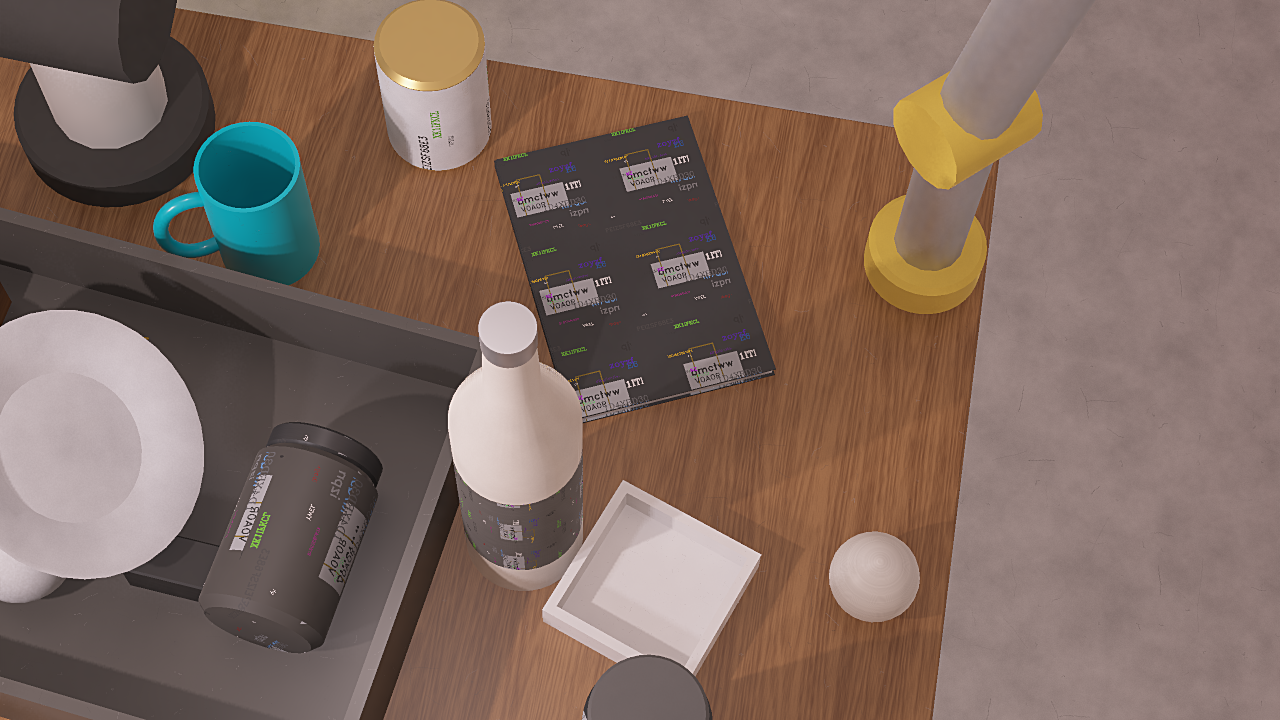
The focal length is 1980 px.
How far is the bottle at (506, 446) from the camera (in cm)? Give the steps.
Real size ≈ 7.3 cm
Edge pixels: (451, 448), (582, 444)
Apparent size = √((582 − 451)² + (448 − 444)²) = 131 px
Distance = focal length × real size / apparent size = 1980 × 7.3 / 131 = 110.3 cm
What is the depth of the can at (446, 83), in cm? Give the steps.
Real size ≈ 7.2 cm
Edge pixels: (380, 89), (487, 80)
Apparent size = √((487 − 380)² + (89 − 80)²) = 107 px
Distance = focal length × real size / apparent size = 1980 × 7.2 / 107 = 133.2 cm
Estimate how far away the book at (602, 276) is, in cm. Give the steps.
Real size ≈ 14.3 cm
Edge pixels: (533, 297), (730, 239)
Apparent size = √((730 − 533)² + (297 − 239)²) = 205 px
Distance = focal length × real size / apparent size = 1980 × 14.3 / 205 = 138.1 cm
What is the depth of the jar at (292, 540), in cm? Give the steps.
Real size ≈ 13.9 cm
Edge pixels: (252, 642), (336, 431)
Apparent size = √((336 − 252)² + (642 − 431)²) = 227 px
Distance = focal length × real size / apparent size = 1980 × 13.9 / 227 = 121.2 cm
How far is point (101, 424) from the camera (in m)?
1.224
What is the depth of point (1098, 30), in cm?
231.5
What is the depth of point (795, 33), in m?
2.303
